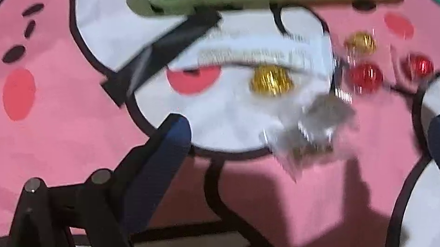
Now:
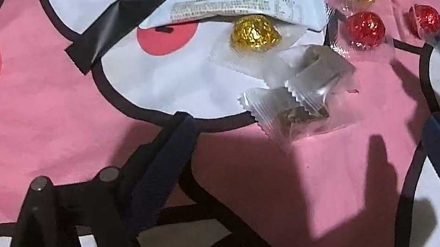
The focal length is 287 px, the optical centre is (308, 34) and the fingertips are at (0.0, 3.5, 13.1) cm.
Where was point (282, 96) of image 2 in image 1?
[295, 135]
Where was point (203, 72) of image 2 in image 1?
[227, 111]
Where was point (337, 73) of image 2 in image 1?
[341, 116]
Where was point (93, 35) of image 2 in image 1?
[127, 73]
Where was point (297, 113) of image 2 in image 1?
[307, 149]
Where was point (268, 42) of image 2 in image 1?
[283, 88]
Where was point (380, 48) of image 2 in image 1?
[378, 93]
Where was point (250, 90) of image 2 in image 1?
[268, 129]
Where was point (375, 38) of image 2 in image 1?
[374, 85]
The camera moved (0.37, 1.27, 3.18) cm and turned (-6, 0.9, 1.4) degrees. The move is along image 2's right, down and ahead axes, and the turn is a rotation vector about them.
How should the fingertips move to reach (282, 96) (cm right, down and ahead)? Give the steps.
Same point in image 1: (295, 135)
Lens distortion: small
Without the rotation = (295, 135) rotated by (6, -0.9, -1.4) degrees = (293, 103)
Shift in x = 293 - 282 = 11 px
Pixels from centre = 293 - 308 = -15 px
Depth = (focal length * move right - pixels from centre * move ahead) / shift = (287 * 0.37 - (-15) * 3.18) / 11 = (106.19 - (-47.7)) / 11 = 153.89 / 11 = 14.0 cm
Right of the camera = (x - centre x) * depth / focal length = (282 - 308) * 14.0 / 287 = -1.3 cm
Down from the camera = (y - centre y) * depth / focal length = (96 - 34) * 14.0 / 287 = 3.0 cm
Offset = (right, down, depth) - fingertips = (-1.3, 3.0, 14.0) - (0.0, 3.5, 13.1) = (-1.3, -0.5, 0.9) cm
Between the fingers? maybe
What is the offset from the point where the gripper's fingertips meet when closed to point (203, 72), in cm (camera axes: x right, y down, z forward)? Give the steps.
Same point in image 1: (227, 111)
Lens distortion: small
Without the rotation = (227, 111) rotated by (6, -0.9, -1.4) degrees = (226, 82)
Shift in x = 226 - 203 = 23 px
Pixels from centre = 226 - 308 = -82 px
Depth = (focal length * move right - pixels from centre * move ahead) / shift = (287 * 0.37 - (-82) * 3.18) / 23 = (106.19 - (-260.76)) / 23 = 366.95 / 23 = 16.0 cm
Right of the camera: about -6.2 cm
Down from the camera: about 2.2 cm
Offset = (right, down, depth) - fingertips = (-6.2, 2.2, 16.0) - (0.0, 3.5, 13.1) = (-6.2, -1.3, 2.9) cm
Between the fingers? no
